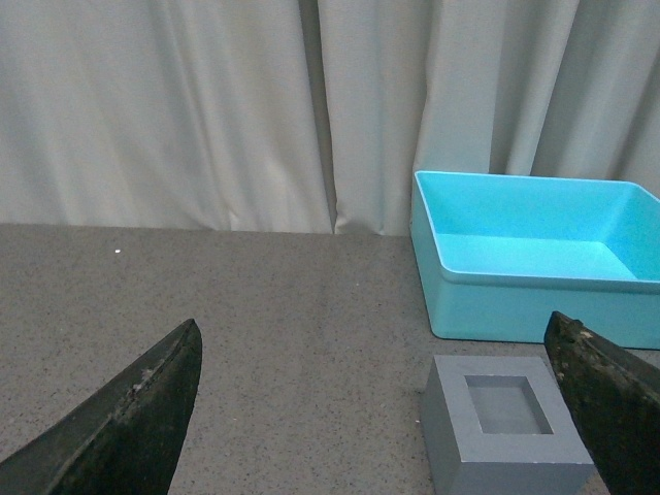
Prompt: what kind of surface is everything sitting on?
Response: It's a flat, speckled grey-brown surface.

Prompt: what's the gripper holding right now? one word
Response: Nothing

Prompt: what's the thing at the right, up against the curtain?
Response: It's an open, empty light blue plastic bin.

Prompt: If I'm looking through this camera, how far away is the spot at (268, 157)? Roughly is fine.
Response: 0.59 metres

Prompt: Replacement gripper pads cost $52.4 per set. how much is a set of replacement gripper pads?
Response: A set of replacement gripper pads costs $52.4.

